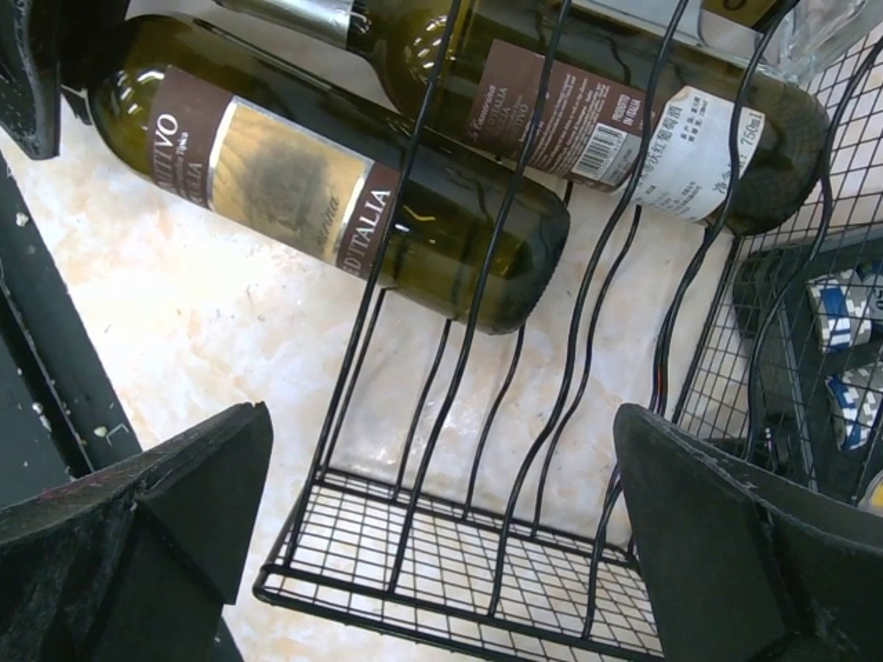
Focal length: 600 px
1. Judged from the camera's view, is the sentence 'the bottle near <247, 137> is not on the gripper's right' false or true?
true
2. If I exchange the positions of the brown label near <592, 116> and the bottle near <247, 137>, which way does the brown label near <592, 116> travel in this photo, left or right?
left
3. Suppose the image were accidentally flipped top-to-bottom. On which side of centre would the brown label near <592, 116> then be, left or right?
right
